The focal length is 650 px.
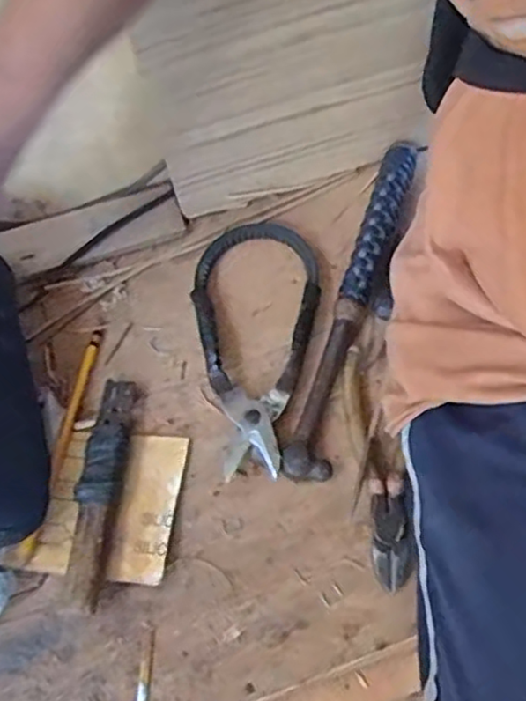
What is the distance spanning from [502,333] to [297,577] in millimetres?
197

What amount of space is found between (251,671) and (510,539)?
0.589 feet

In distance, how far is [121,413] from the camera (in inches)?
18.56

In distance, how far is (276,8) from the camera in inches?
18.67

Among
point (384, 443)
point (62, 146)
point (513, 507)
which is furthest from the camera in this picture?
point (62, 146)

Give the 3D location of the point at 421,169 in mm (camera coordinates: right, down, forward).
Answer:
(142, -162, 582)

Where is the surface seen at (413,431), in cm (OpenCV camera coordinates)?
(8.6, 4.6, 36.9)

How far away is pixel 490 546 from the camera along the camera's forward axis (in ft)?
1.00

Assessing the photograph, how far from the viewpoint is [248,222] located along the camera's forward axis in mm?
560

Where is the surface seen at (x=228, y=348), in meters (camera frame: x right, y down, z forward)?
(-0.026, -0.002, 0.494)

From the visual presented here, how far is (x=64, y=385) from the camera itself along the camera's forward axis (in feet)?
1.61

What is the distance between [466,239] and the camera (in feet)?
1.14

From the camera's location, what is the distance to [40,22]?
1.181 ft

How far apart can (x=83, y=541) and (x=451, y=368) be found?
0.812 feet

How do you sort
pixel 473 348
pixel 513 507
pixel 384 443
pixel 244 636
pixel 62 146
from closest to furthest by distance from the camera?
pixel 513 507
pixel 473 348
pixel 244 636
pixel 384 443
pixel 62 146

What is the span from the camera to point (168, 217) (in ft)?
1.81

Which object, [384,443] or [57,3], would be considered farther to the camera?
[384,443]

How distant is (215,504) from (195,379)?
9.6 cm

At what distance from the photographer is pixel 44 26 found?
0.36 m

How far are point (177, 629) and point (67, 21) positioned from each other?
0.36m

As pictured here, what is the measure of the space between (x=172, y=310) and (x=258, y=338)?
7.5 centimetres

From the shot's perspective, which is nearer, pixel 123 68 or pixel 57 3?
pixel 57 3
